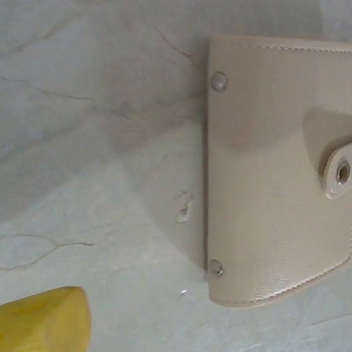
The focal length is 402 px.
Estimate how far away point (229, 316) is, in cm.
18.4
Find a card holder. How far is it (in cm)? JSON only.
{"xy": [289, 165], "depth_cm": 15.2}
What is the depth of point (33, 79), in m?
0.12
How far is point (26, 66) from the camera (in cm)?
11.8
